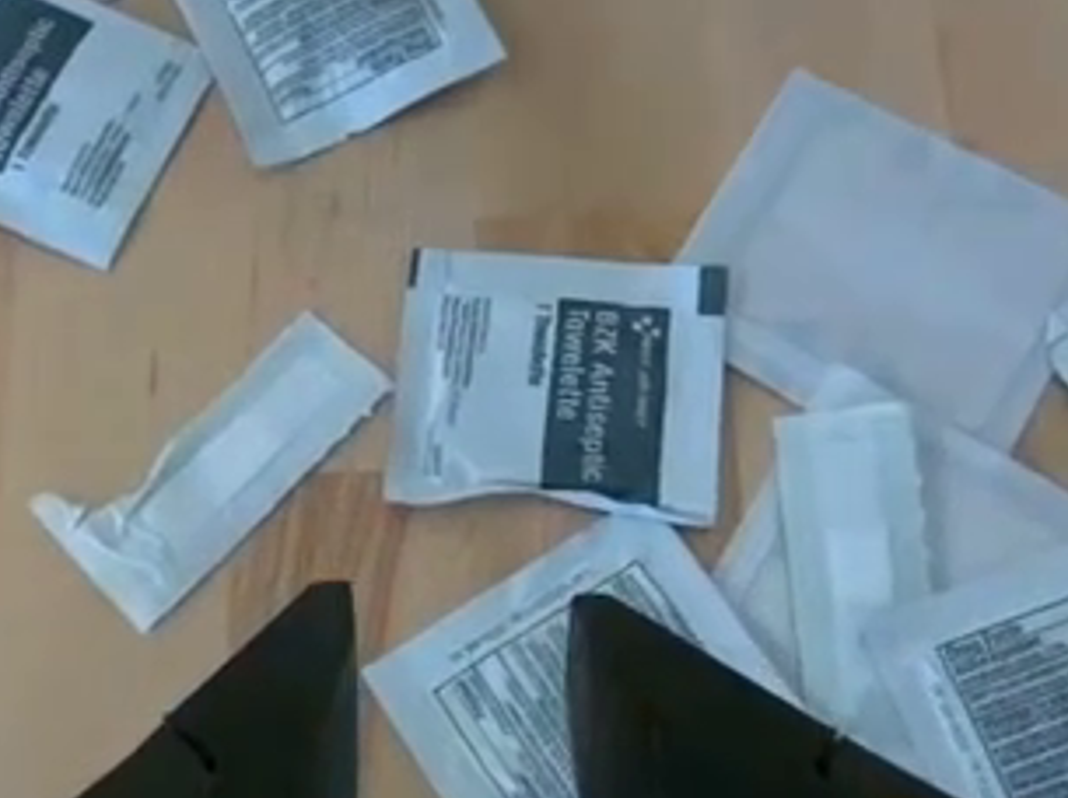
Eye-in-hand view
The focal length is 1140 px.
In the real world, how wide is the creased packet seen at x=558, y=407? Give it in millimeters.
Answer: roughly 55 mm
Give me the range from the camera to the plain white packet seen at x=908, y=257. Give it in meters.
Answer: It's about 0.201 m away.
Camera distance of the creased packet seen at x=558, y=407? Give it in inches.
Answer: Around 7.7 in.
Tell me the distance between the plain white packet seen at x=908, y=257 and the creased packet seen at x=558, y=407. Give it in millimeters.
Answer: Roughly 69 mm.
